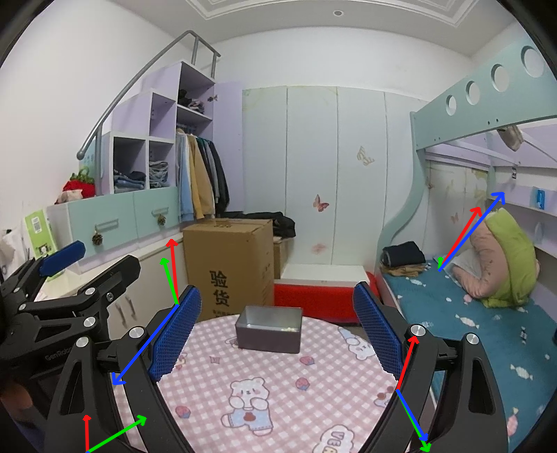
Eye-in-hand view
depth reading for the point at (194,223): 4.4 ft
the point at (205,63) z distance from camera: 4.9 ft
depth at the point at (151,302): 3.0 ft
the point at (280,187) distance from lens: 5.5 ft
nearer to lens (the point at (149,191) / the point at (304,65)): the point at (149,191)
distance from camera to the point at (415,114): 4.0 ft
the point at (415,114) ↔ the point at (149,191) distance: 6.2 ft
